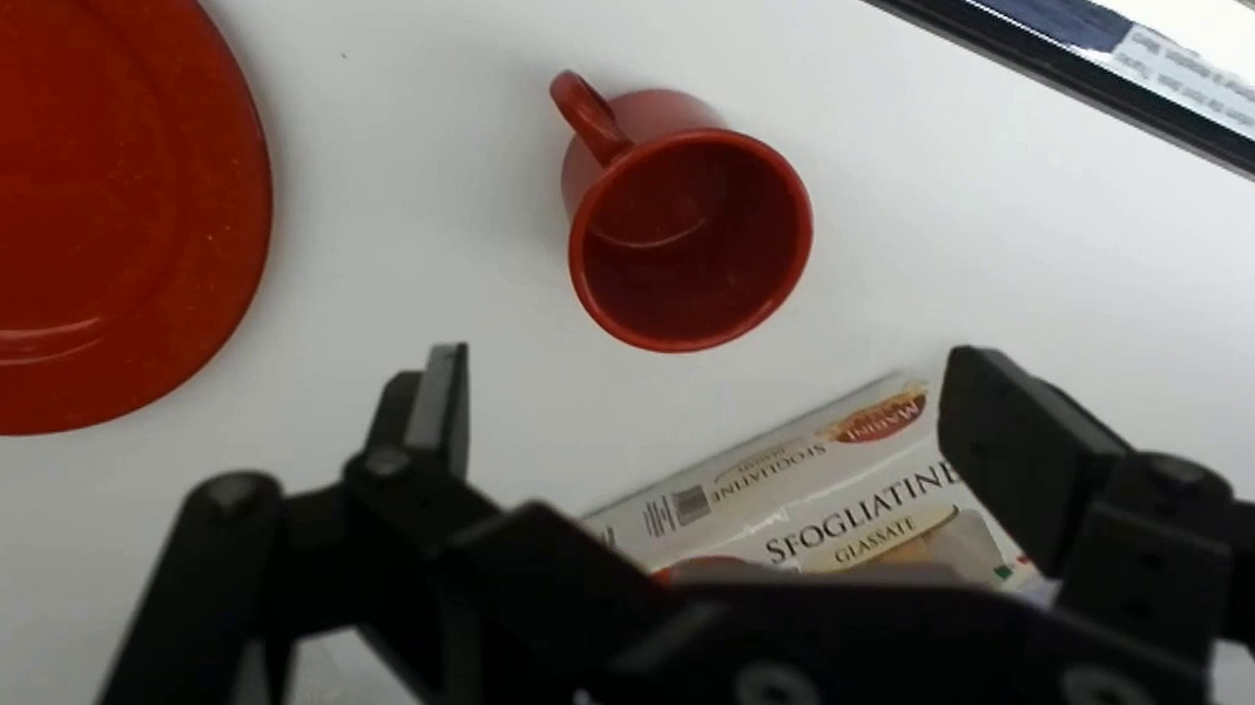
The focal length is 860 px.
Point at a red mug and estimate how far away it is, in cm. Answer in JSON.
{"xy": [686, 198], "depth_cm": 39.4}
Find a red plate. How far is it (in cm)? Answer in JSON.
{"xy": [65, 143], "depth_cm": 36.2}
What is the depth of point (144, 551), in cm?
46.8
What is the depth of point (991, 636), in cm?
9.0
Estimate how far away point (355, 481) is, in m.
0.111
